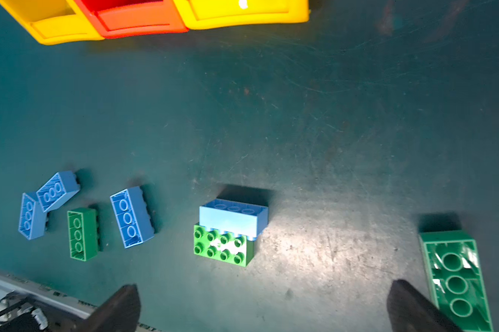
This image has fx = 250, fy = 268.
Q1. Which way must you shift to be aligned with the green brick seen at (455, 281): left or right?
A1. Right.

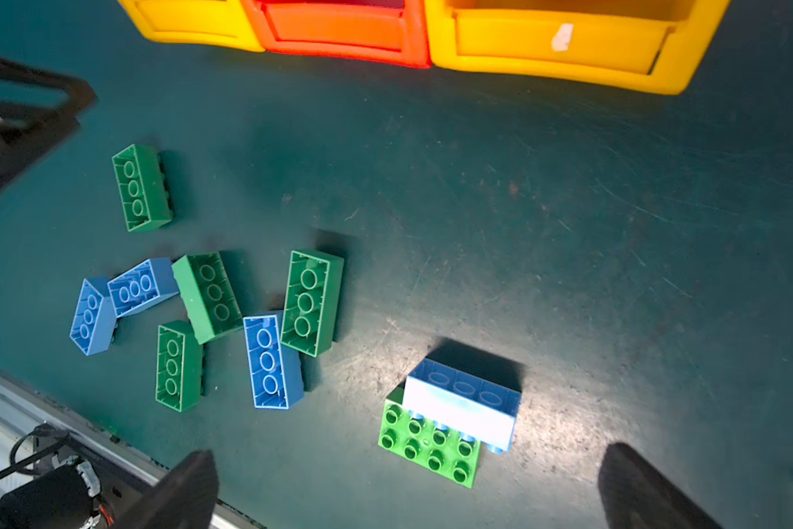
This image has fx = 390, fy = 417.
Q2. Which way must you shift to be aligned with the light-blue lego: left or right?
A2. Right.

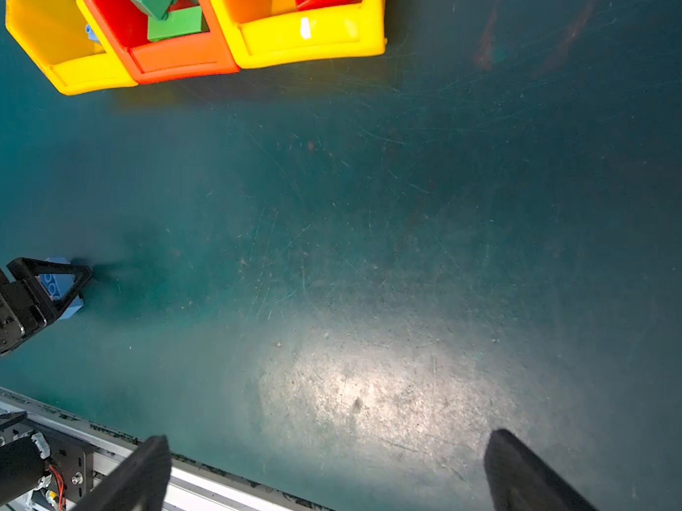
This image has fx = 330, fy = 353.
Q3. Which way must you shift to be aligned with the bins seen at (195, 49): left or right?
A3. Left.

